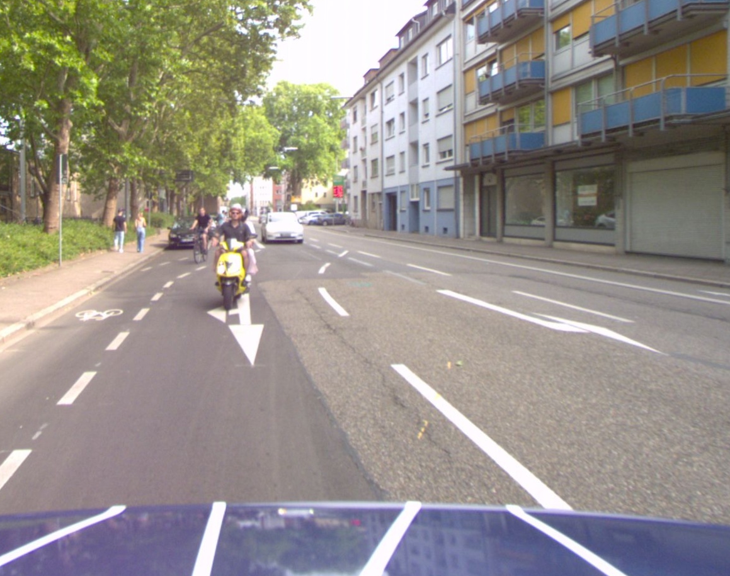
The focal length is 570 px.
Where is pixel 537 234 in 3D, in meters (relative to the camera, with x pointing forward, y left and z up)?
(25.80, -6.57, 2.31)

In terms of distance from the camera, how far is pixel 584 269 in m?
18.5

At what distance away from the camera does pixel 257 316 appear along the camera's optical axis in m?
9.28

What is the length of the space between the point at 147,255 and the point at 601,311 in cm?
1623

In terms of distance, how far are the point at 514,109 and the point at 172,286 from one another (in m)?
19.2

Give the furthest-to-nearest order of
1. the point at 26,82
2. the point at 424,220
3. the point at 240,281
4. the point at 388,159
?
1. the point at 388,159
2. the point at 424,220
3. the point at 26,82
4. the point at 240,281

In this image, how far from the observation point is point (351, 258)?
20.5 metres

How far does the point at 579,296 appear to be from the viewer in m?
12.7

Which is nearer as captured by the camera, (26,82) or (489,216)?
(26,82)

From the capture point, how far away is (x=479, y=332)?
8524 millimetres

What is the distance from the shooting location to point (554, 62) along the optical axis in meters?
23.6

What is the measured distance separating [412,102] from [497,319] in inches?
1306

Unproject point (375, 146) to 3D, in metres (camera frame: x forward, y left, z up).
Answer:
(49.10, -0.44, 12.01)

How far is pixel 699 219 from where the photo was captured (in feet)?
59.0

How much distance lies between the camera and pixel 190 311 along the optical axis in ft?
31.6

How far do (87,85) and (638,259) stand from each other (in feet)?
56.1

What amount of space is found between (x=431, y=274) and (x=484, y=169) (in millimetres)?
15476

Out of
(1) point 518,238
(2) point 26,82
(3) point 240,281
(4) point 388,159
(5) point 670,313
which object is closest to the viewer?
(3) point 240,281

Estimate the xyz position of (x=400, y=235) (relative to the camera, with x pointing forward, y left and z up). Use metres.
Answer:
(38.43, -1.85, 3.46)

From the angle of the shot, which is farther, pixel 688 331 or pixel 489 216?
pixel 489 216

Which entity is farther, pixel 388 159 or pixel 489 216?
pixel 388 159

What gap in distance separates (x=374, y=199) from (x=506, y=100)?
80.7ft

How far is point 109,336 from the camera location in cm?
759
